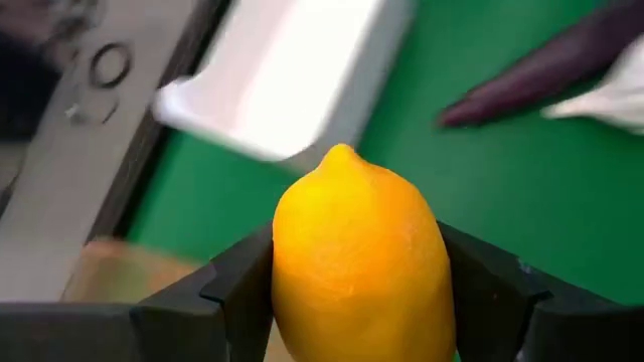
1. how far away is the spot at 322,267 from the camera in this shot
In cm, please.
7 centimetres
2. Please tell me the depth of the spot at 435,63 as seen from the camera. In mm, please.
267 millimetres
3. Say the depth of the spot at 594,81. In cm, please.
22 centimetres
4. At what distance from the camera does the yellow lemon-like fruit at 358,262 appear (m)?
0.07 metres
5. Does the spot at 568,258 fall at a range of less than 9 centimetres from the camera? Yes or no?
no
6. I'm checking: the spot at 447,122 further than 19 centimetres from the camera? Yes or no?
yes
